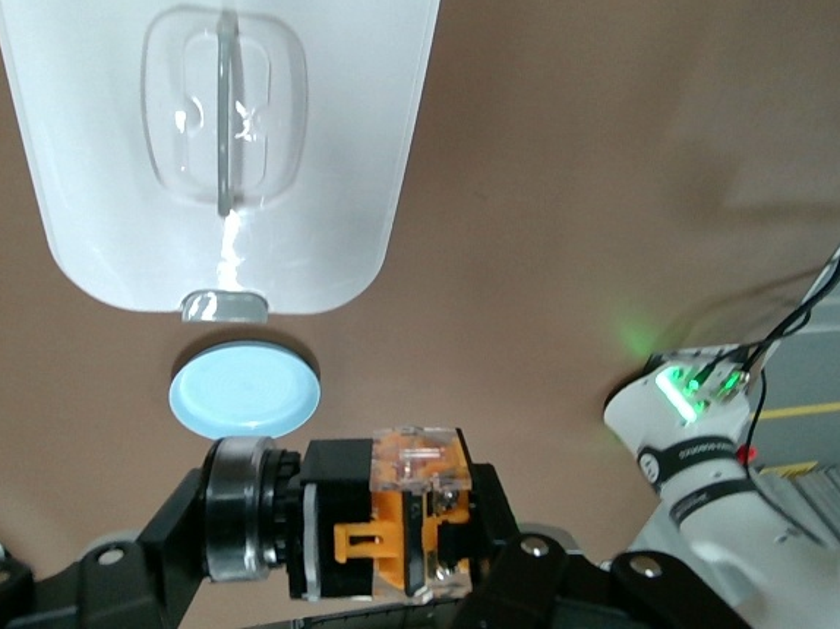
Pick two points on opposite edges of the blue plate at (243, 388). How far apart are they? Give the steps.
Real span ≈ 18.5 cm
Edge pixels: (170, 391), (319, 387)
Apparent span = √((319 - 170)² + (391 - 387)²) = 149 px
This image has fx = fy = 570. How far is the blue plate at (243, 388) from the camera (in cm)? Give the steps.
Distance from the camera = focal length × real span / apparent span = 570 × 18.5 / 149 = 70.8 cm
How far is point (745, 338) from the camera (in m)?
0.85
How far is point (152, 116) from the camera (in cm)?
33.9
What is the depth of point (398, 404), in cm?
80.9
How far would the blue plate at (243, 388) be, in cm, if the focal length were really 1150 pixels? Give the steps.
Distance from the camera = focal length × real span / apparent span = 1150 × 18.5 / 149 = 142.8 cm
